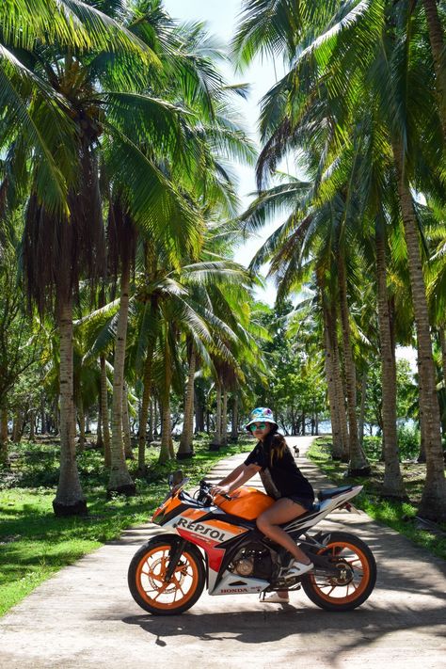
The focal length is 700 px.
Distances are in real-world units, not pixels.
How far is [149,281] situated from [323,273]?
5408 mm

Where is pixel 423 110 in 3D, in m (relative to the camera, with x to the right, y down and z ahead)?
(3.38, -3.76, 11.77)

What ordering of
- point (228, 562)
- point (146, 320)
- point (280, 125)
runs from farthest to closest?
point (146, 320) > point (280, 125) > point (228, 562)

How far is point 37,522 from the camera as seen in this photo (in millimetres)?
12148

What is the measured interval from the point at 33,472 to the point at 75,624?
1739 cm

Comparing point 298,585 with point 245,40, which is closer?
point 298,585

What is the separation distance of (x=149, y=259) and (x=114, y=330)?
2332 millimetres

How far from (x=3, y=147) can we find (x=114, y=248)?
2.91 metres

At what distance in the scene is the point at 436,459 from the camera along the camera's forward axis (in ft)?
38.3

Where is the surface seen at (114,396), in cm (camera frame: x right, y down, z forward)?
(-258, 148, 1666)

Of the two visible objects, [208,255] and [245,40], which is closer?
[245,40]

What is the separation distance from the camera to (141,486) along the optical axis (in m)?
18.7

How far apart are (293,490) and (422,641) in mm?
1455

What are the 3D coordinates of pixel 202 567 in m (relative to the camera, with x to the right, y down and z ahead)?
(-0.17, 1.91, 5.73)

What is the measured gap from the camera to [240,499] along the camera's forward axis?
226 inches

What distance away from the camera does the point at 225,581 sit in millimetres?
5578

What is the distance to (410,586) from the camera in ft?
22.0

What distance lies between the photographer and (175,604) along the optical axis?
18.7 feet

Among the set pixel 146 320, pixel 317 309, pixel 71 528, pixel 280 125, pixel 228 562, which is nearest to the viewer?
pixel 228 562

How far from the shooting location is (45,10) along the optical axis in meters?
8.00

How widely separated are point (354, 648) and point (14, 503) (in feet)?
39.3

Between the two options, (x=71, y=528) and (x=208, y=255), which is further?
(x=208, y=255)

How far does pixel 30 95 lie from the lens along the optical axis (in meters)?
9.77
